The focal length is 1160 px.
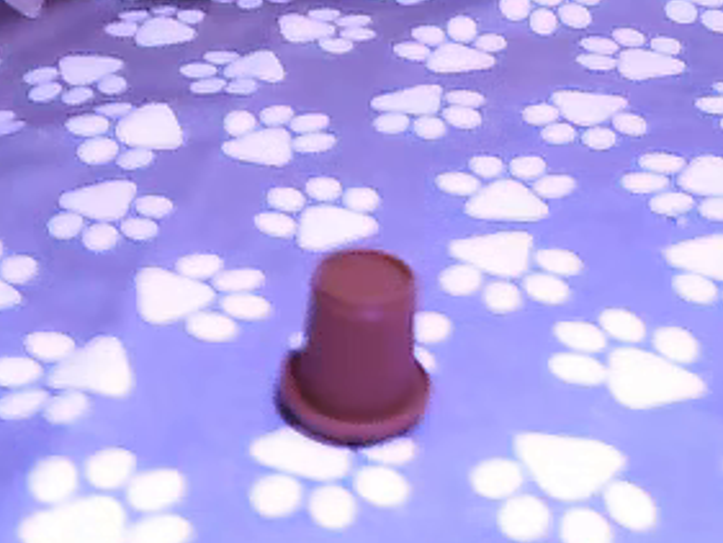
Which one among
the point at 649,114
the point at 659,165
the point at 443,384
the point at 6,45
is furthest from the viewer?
the point at 6,45

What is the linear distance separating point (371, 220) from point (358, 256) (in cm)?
6.8

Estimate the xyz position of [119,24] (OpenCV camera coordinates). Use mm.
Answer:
(-81, -83, 390)

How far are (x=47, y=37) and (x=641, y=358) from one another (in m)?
0.228

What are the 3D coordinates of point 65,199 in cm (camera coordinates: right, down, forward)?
(-7.8, -1.9, 30.3)

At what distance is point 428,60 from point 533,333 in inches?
5.29

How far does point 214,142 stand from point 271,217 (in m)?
0.042

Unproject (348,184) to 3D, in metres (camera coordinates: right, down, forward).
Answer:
(-0.004, -0.023, 0.310)

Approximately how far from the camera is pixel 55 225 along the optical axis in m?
0.293

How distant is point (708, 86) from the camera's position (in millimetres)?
353

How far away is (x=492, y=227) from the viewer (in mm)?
294

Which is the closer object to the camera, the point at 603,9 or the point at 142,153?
the point at 142,153

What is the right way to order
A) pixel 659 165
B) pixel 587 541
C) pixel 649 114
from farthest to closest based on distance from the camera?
1. pixel 649 114
2. pixel 659 165
3. pixel 587 541

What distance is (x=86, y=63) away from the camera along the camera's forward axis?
1.209ft

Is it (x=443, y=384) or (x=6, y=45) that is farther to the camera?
(x=6, y=45)

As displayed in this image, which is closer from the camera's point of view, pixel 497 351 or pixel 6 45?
pixel 497 351

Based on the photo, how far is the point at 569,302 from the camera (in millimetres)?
270

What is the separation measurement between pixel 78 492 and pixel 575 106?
0.193 meters

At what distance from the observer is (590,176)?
31.4cm

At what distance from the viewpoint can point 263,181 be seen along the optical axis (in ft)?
1.021

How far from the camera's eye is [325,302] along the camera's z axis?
8.68 inches

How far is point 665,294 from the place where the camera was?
10.74 inches

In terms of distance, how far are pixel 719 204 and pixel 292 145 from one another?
0.371ft
